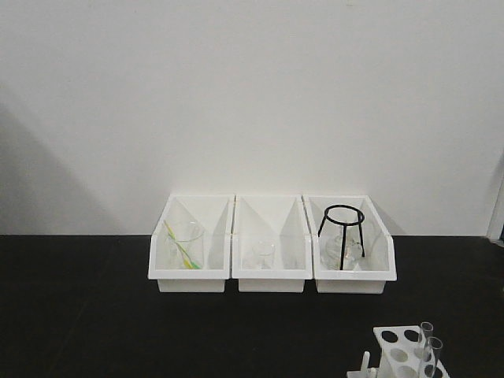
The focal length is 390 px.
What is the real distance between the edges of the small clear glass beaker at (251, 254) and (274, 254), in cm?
5.4
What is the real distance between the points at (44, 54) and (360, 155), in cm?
70.4
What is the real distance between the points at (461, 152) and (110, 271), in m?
0.827
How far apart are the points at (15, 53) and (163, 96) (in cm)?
30.5
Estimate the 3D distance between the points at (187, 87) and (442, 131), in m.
0.569
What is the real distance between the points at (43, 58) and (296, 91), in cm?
52.7
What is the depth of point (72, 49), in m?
0.791
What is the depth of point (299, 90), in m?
0.823
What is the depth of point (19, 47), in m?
0.784
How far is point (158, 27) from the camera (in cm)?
77.5
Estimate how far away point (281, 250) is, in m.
0.905
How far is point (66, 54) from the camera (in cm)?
79.5
